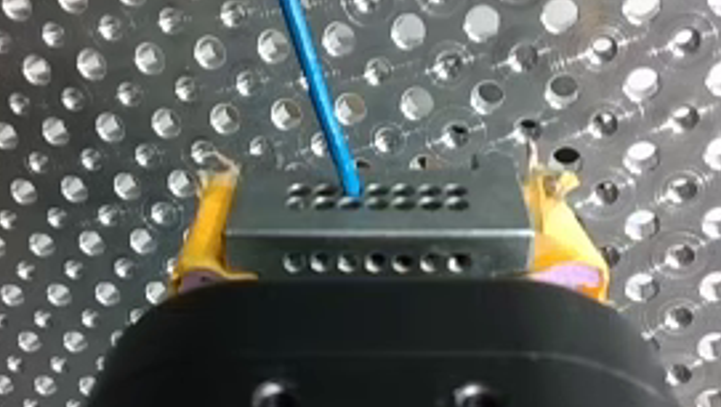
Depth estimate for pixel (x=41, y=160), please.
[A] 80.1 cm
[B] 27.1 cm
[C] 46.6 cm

[B]

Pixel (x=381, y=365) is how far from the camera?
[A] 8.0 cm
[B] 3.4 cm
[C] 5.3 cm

[A]

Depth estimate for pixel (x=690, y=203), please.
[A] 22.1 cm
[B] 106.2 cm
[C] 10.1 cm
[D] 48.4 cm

[A]

